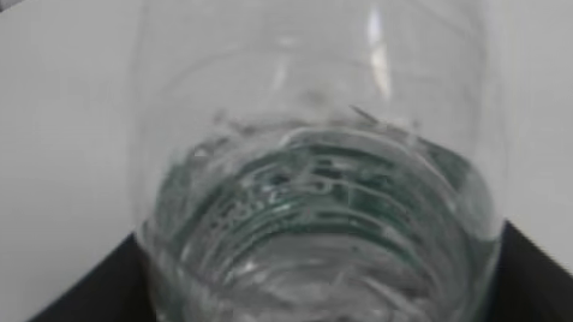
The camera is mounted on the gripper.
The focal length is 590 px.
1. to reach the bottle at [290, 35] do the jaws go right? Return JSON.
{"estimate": false}
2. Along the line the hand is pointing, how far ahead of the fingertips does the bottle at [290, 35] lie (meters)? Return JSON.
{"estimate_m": 0.223}
